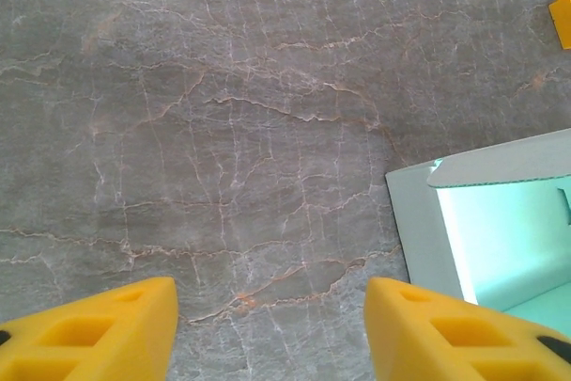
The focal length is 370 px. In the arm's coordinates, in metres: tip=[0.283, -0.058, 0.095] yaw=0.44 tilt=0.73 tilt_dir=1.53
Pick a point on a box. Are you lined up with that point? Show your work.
Box: at (496, 224)
Spot straight below the gripper: (201, 264)
Error right in the picture: about 0.190 m
Error up in the picture: about 0.017 m
Picture right, in the arm's axes = (cos(yaw), sin(yaw)) = (cos(0.44), sin(0.44)) = (0.905, 0.426)
Picture up, in the arm's axes = (-sin(yaw), cos(yaw)) = (-0.426, 0.905)
Move = error right * picture right + error up * picture up = 0.190 * (0.905, 0.426) + 0.017 * (-0.426, 0.905) = (0.165, 0.096) m
Goal = tip + move = (0.283, -0.058) + (0.165, 0.096) = (0.448, 0.038) m
Distance to move = sqrt(0.165^2 + 0.096^2) = 0.191 m
Lined up (within 0.02 m)? 0.191 >= 0.02, so no
